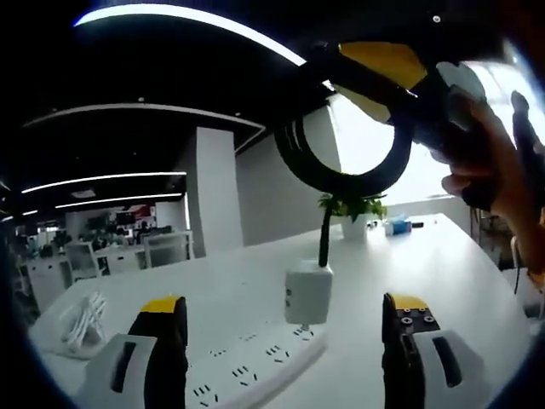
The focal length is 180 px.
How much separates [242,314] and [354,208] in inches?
27.02

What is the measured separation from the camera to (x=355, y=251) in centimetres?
62.9

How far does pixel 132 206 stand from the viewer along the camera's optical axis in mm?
4356

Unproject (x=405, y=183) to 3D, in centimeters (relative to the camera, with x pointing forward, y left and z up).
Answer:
(174.7, -148.3, 36.8)

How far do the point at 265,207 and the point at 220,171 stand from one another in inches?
43.66

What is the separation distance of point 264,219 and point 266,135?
1614 millimetres

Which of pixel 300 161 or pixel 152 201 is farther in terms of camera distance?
pixel 152 201

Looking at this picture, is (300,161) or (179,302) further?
(300,161)

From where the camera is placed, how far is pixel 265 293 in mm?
383

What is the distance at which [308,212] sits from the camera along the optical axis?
8.970 feet

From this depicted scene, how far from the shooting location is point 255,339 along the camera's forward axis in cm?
17.5

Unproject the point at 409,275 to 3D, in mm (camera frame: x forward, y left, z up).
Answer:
(315, -290, -138)

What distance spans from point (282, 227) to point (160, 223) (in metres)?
4.080

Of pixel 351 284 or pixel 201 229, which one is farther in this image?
pixel 201 229

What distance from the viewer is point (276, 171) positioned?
312.3 centimetres

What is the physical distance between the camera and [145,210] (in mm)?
4649

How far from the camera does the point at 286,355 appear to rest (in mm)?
146
